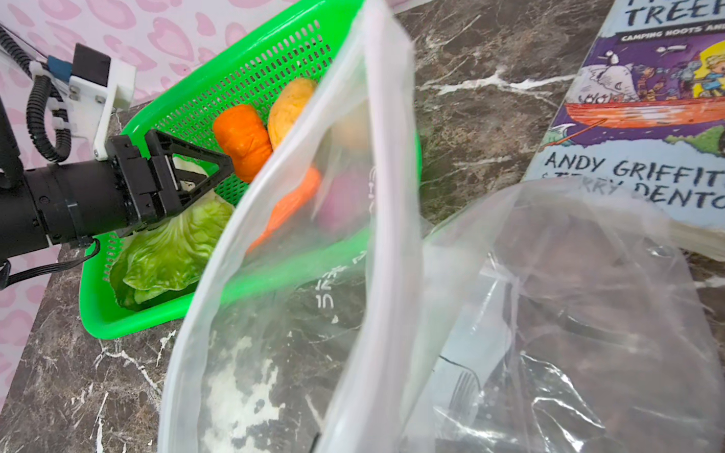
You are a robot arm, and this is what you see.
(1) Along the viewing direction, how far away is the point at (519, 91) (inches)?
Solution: about 13.2 inches
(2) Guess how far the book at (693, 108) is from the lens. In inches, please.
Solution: about 9.8 inches
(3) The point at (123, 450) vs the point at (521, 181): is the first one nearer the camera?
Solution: no
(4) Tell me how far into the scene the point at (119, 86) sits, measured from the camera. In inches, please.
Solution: about 11.2 inches
